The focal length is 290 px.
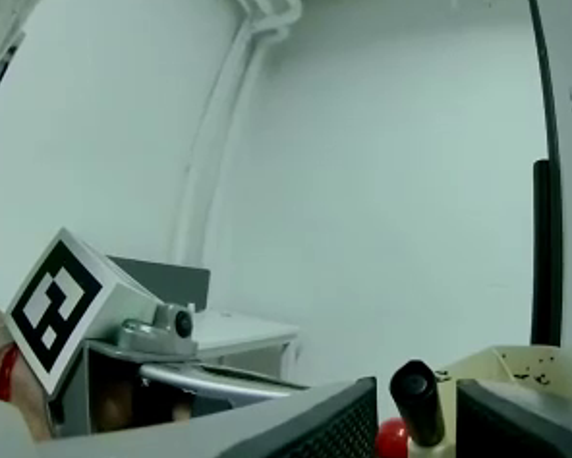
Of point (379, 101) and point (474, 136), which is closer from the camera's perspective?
point (474, 136)

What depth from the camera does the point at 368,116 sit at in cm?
180.0

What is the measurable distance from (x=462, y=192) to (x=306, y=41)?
6.008 ft

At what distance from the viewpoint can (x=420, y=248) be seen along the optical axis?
4.850 ft

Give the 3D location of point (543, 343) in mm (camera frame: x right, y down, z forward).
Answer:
(200, 99, 165)

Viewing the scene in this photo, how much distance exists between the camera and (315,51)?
2181 millimetres

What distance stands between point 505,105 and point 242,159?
6.174ft

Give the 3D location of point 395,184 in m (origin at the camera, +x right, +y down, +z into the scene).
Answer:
(0.621, -0.266, 1.618)

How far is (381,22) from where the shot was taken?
75.76 inches

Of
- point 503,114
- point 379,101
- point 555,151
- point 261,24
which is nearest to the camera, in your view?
point 555,151

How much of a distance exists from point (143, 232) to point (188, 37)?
4.186 feet

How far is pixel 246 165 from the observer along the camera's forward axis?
2271 mm

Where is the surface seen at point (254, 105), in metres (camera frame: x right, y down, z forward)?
(-0.293, -0.974, 2.354)

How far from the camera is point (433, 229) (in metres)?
1.45

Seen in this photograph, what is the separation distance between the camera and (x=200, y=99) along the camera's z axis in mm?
2058

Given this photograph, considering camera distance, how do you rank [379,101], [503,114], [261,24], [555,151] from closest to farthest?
[555,151] → [503,114] → [379,101] → [261,24]

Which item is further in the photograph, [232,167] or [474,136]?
[232,167]

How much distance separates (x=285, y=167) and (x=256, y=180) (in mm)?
248

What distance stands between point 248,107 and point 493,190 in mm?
1892

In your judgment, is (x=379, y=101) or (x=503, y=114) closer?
(x=503, y=114)

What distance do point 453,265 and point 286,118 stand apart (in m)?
1.56

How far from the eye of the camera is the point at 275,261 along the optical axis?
6.474 ft

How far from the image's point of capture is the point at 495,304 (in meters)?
1.21
